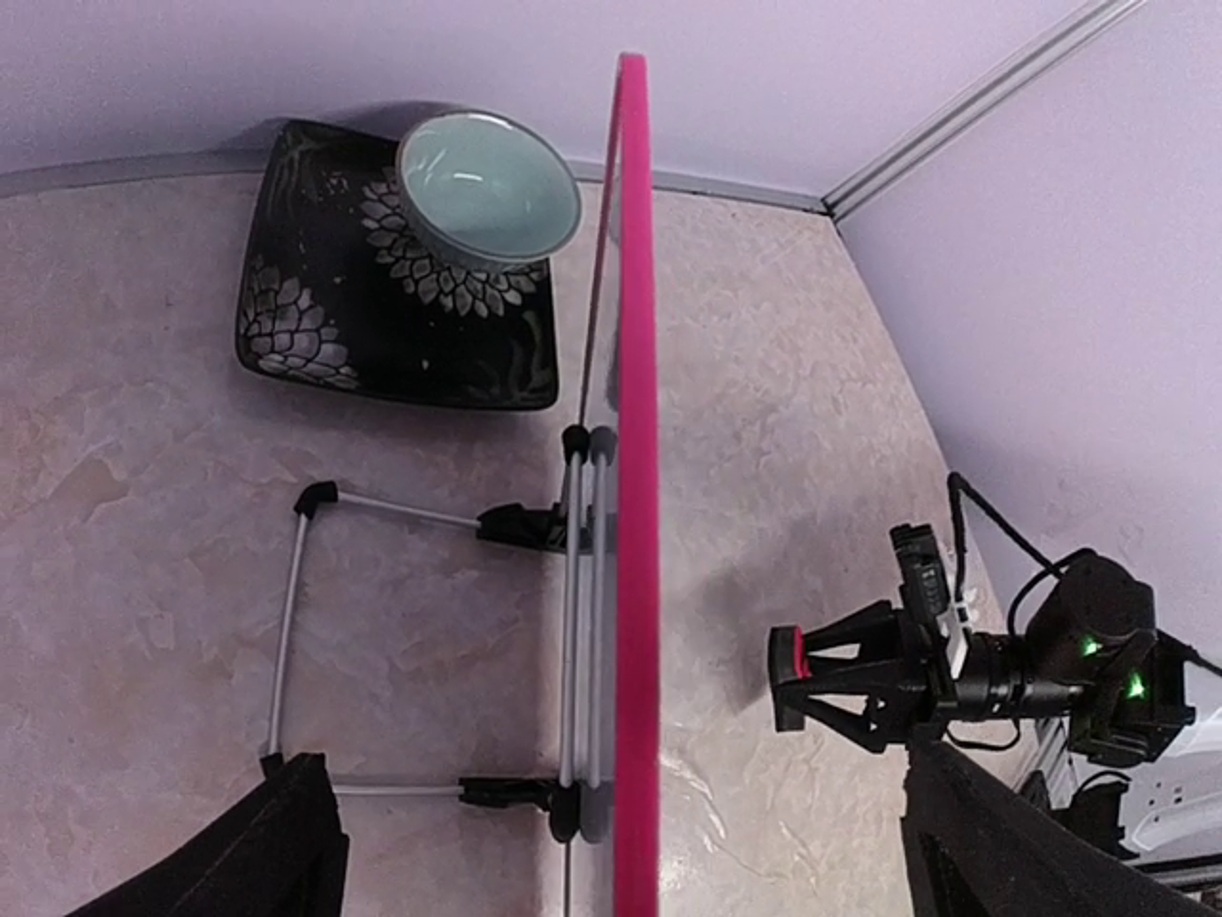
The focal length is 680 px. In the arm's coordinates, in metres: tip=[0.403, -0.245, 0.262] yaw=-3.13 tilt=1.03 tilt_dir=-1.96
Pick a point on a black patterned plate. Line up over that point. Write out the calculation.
Black patterned plate: at (346, 304)
Spot straight below the gripper: (621, 793)
Error right in the image ≈ -0.032 m
Error up in the image ≈ 0.248 m
Image right, in the arm's axes = (cos(yaw), sin(yaw)) = (cos(-3.13), sin(-3.13)) = (-1.000, -0.012)
Image up, in the arm's axes = (-sin(yaw), cos(yaw)) = (0.012, -1.000)
Move = error right × image right + error up × image up = -0.032 × (-1.000, -0.012) + 0.248 × (0.012, -1.000) = (0.035, -0.248) m
Target = tip + move = (0.403, -0.245) + (0.035, -0.248) = (0.438, -0.493) m
Distance to move = √(0.035² + (-0.248)²) = 0.250 m
Lined up before the move (within 0.02 m)? 0.250 ≥ 0.02, so no
